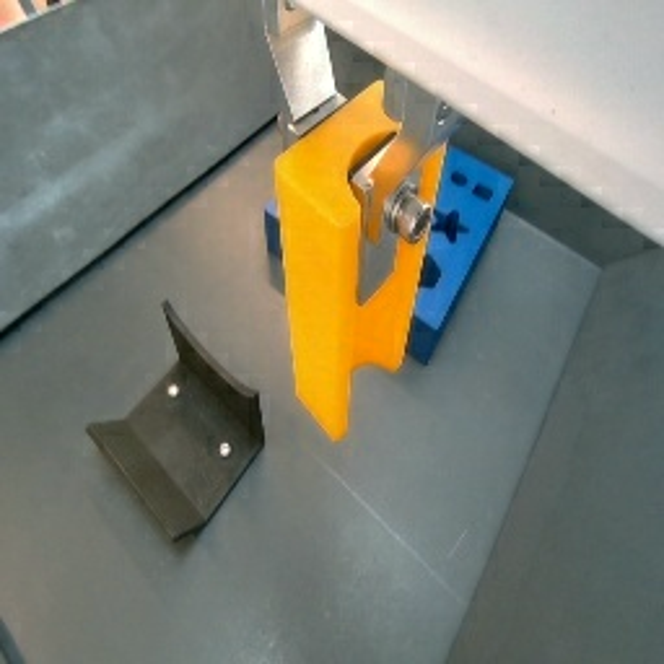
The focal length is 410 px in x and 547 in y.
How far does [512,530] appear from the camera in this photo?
1.153 feet

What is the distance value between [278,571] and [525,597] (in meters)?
0.196

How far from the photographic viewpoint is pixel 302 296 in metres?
0.149

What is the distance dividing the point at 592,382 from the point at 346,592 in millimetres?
288

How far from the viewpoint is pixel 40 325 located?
1.483ft

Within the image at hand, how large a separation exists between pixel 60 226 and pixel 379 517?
43.6 centimetres

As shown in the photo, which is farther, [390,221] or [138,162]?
[138,162]

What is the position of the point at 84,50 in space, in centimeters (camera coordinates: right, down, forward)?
(-29.9, -26.3, 49.9)

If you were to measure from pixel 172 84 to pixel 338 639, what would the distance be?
54.7 cm

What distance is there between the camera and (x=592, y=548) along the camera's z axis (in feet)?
0.975

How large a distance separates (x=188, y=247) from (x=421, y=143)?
1.510 ft

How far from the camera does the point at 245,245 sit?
0.521 m

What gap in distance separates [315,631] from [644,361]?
1.152ft

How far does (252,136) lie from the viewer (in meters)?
0.628

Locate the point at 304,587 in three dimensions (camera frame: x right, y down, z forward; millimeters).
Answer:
(-17, 161, 339)

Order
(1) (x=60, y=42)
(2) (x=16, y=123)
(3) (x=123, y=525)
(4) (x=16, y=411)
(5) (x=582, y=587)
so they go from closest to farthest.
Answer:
(5) (x=582, y=587) < (3) (x=123, y=525) < (4) (x=16, y=411) < (2) (x=16, y=123) < (1) (x=60, y=42)

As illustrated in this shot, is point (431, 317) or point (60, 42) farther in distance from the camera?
point (60, 42)

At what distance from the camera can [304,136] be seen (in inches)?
5.15

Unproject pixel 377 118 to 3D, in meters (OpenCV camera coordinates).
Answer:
(0.017, -0.053, 0.132)

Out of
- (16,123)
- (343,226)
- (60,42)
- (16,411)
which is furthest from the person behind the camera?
(60,42)

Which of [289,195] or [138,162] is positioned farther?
[138,162]

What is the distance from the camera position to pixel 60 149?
0.479 meters

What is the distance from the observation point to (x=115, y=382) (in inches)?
16.64
